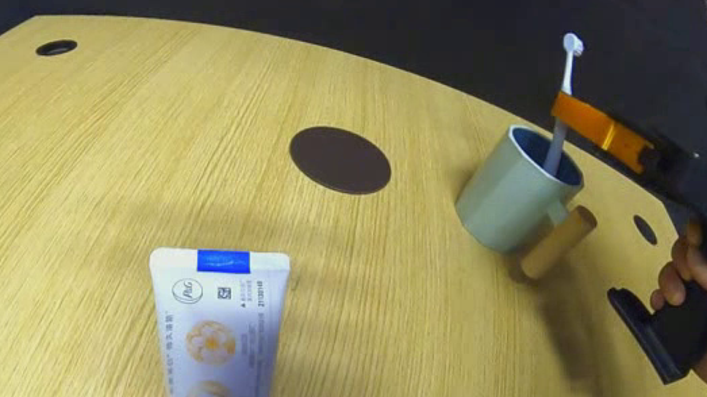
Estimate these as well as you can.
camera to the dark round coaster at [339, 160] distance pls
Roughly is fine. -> 39 centimeters
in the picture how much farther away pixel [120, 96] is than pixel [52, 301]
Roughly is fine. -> 17 centimeters
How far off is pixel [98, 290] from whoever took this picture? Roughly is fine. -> 22 centimeters
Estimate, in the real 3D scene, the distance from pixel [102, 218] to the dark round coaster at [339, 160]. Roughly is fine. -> 21 centimeters
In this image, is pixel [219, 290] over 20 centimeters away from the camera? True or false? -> False
